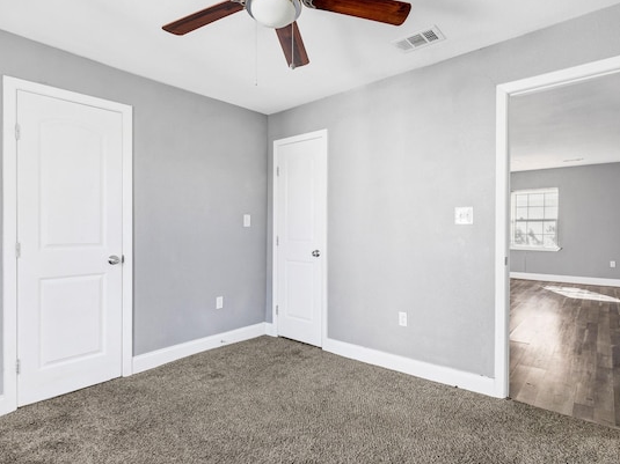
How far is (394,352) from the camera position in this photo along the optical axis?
10.5 feet

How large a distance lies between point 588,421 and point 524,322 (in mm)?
2573

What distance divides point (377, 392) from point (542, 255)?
24.1 feet

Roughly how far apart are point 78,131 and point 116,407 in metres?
1.99

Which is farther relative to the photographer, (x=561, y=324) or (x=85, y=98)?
(x=561, y=324)

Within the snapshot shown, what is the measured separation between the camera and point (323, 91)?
141 inches

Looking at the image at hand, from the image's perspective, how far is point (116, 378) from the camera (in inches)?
120

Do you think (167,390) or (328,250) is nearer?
(167,390)

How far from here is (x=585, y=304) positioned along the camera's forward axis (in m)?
5.66

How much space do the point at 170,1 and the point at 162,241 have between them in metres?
1.93

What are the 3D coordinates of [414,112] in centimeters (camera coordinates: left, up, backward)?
(-86, 98, -308)

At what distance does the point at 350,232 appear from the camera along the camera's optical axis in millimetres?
3518

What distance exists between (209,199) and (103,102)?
1.20 m

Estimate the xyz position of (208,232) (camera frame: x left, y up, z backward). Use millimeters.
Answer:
(998, 0, -3743)

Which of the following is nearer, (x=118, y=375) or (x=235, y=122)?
(x=118, y=375)

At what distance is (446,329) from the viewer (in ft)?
9.47

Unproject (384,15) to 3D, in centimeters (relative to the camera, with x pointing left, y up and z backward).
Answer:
(-35, 103, -177)

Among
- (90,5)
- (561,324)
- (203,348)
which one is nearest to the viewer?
(90,5)

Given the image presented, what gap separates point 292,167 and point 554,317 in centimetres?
395

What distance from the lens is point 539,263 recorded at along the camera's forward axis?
8.35 meters

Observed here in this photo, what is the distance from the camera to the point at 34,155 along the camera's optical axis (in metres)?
2.64

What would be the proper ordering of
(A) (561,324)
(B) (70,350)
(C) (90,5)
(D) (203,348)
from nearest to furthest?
1. (C) (90,5)
2. (B) (70,350)
3. (D) (203,348)
4. (A) (561,324)

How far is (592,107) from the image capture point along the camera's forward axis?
13.5 feet
